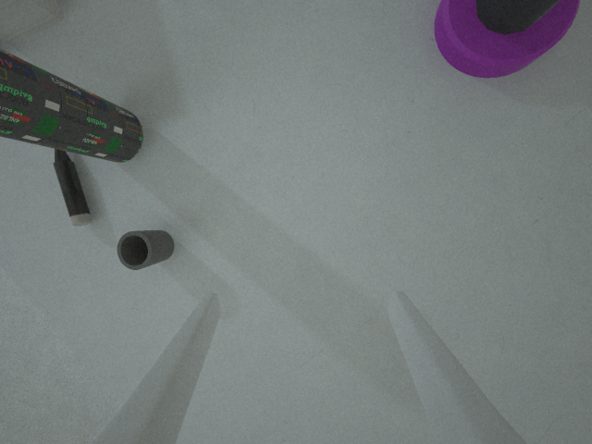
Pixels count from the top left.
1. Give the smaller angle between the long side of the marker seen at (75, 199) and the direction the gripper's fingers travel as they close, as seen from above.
about 73°
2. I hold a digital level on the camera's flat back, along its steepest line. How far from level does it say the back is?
about 10°
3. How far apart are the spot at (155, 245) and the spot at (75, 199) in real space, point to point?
about 11.0cm
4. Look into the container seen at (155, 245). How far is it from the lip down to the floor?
about 3.1cm
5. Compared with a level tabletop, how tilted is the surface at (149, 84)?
about 0°
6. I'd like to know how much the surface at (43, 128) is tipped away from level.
about 90°
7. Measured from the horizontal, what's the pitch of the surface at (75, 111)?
about 90°
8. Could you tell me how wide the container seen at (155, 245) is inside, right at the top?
about 2.7cm
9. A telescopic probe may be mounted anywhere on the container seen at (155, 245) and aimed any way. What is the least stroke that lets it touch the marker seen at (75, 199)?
about 6.2cm
